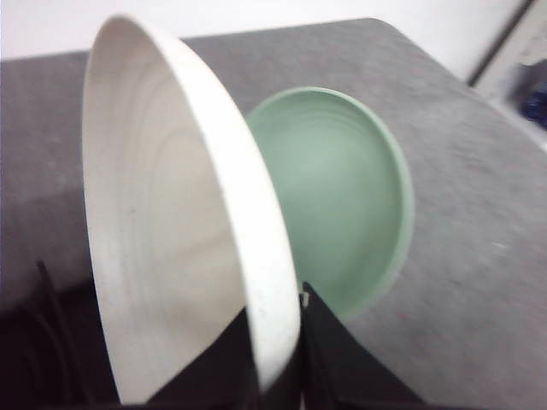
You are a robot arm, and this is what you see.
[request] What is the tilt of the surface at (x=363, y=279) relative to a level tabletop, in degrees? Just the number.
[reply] 70
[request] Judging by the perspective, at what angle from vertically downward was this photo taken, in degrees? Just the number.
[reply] 40
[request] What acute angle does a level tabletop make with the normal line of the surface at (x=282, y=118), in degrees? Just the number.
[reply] 12
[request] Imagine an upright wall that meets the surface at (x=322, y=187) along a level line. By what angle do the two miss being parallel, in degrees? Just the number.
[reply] 23
